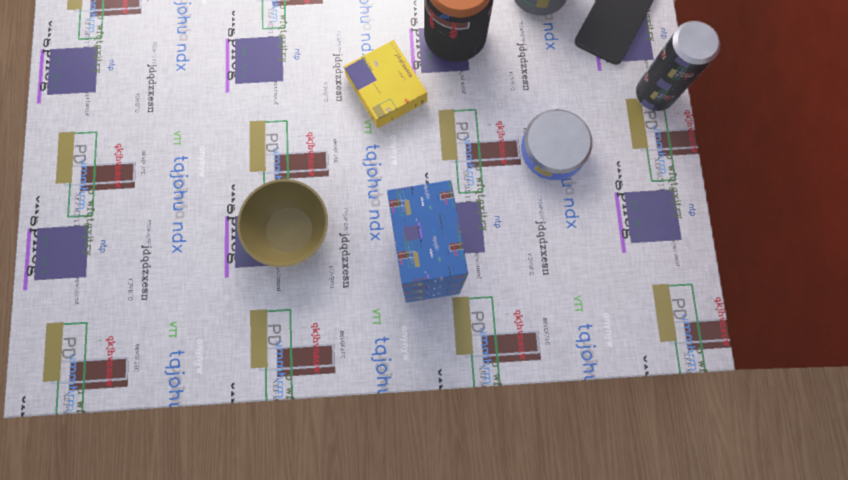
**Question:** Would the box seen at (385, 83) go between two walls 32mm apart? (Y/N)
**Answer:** N.

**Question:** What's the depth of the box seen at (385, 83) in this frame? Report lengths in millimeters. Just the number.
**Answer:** 801

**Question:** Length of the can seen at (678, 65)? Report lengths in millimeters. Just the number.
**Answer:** 129

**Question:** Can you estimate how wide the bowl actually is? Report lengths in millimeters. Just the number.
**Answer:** 107

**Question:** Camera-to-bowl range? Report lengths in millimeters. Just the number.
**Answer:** 787

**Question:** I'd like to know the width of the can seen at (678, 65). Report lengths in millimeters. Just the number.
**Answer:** 52

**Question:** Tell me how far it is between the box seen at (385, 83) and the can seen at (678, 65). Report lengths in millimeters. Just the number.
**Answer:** 348

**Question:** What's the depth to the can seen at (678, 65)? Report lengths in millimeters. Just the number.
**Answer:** 712

